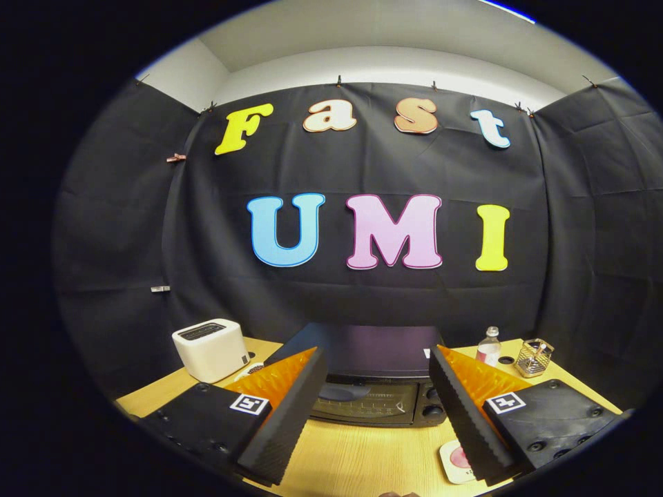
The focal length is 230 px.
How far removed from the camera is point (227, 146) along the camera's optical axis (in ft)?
3.198

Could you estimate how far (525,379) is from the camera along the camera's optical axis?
330mm

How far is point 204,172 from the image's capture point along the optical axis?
97.4 cm

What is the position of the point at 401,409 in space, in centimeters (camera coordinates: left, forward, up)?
(-10.3, 28.3, -32.3)

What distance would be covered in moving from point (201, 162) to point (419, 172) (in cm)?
109.4

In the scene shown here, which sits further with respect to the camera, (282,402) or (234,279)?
(234,279)

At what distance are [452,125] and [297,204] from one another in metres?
0.832

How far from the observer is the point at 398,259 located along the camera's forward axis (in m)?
0.822

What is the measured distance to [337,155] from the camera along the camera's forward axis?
0.879 metres

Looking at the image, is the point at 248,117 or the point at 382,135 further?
the point at 248,117

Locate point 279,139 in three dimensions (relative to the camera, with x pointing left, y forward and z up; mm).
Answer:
(267, 921, 576)

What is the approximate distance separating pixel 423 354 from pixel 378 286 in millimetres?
491

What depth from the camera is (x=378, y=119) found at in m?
0.859

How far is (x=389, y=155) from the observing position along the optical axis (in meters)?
0.843

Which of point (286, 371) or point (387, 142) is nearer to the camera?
point (286, 371)

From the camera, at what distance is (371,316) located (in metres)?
0.824

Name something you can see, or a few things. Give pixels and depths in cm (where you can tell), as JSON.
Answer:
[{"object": "white pop-up toaster", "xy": [210, 349], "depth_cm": 49.0}, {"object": "black toaster oven", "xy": [371, 386], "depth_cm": 29.0}, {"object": "wooden table", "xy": [357, 455]}, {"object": "clear water bottle", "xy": [489, 347]}, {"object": "small wire basket", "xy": [534, 356]}]

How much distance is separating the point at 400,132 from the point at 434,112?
24.9 cm
